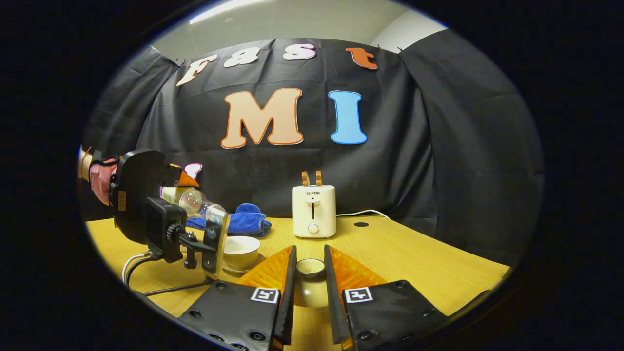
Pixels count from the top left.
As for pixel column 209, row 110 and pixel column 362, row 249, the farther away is pixel column 209, row 110.
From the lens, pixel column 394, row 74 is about 620 millimeters away.
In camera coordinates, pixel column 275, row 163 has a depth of 654 millimeters.
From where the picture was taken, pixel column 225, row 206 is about 680 millimeters away.
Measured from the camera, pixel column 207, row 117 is 618 millimeters away.
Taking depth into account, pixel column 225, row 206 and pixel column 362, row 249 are 655 millimeters apart.
